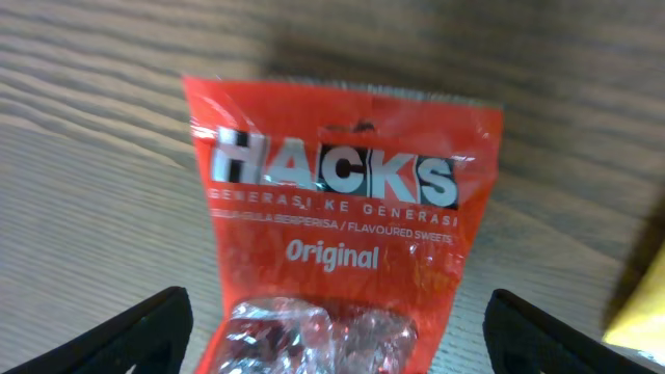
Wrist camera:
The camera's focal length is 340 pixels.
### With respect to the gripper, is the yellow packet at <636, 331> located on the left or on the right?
Right, judging by the image.

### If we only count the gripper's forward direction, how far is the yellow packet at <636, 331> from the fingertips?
1.7 centimetres from the fingertips.

